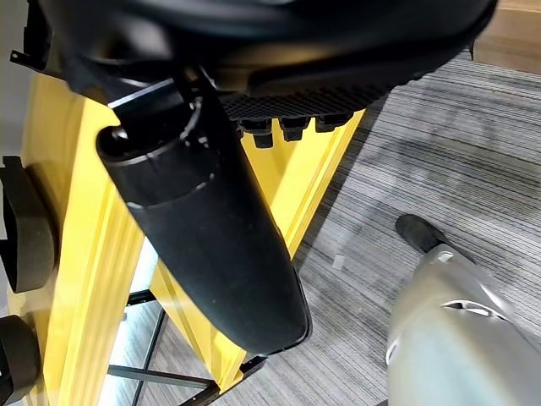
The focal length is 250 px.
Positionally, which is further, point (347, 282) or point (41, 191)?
point (347, 282)

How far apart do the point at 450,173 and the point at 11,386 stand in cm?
89.8

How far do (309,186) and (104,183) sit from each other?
1.298 ft

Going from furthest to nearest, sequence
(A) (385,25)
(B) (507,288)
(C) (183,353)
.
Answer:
(C) (183,353), (B) (507,288), (A) (385,25)

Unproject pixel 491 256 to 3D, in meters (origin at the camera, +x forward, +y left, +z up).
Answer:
(0.524, -0.456, -0.099)

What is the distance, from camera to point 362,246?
680mm

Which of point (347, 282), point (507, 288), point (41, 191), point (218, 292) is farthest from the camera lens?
point (347, 282)

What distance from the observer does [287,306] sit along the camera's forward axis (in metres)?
0.091

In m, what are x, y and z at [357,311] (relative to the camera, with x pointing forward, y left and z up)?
(0.688, -0.240, -0.276)

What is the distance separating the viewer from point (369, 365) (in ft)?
2.197

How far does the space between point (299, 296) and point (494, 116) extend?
65.4 centimetres

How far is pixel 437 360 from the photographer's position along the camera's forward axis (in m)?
0.180

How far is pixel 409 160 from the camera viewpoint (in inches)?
24.19

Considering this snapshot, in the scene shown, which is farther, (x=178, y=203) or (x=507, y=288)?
(x=507, y=288)

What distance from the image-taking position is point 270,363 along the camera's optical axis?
2.842 ft

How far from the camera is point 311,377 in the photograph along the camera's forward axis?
0.773m

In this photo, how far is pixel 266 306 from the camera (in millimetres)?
84

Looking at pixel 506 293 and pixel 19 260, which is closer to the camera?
pixel 19 260

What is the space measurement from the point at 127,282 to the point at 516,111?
751 mm

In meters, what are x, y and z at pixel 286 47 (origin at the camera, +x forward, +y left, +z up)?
(0.050, -0.004, 0.031)

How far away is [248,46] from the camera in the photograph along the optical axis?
0.164 ft

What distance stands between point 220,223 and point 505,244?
663 mm

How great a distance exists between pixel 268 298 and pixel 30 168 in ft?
2.005
